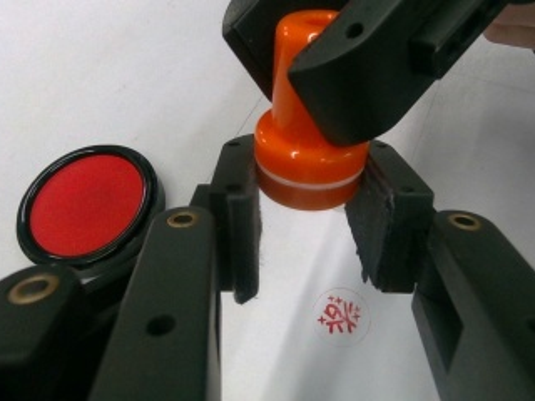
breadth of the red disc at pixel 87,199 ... 6 cm.
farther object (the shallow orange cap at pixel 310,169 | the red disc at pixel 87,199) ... The red disc.
